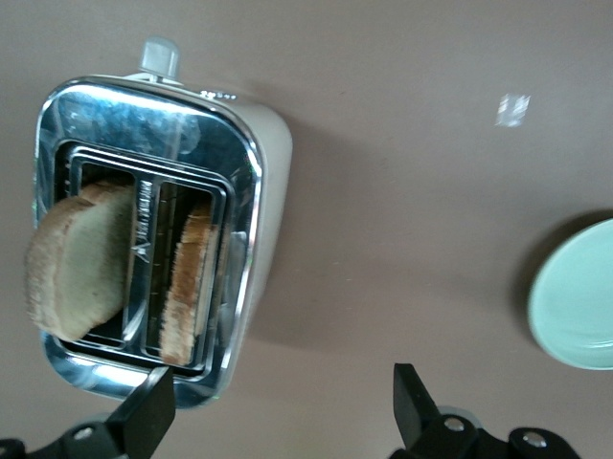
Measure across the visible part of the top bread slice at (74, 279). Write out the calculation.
True span ≈ 10.1 cm
Opposite edges: (69, 341), (84, 187)
Span in the image = √((84 - 69)² + (341 - 187)²) = 155 px
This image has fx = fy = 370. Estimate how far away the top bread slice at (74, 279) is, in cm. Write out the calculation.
Distance = focal length × true span / span in the image = 370 × 10.1 / 155 = 24.1 cm
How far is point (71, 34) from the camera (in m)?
0.377
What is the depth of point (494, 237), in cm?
42.6
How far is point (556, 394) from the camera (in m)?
0.493
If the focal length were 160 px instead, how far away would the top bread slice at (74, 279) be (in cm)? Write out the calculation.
Distance = focal length × true span / span in the image = 160 × 10.1 / 155 = 10.4 cm
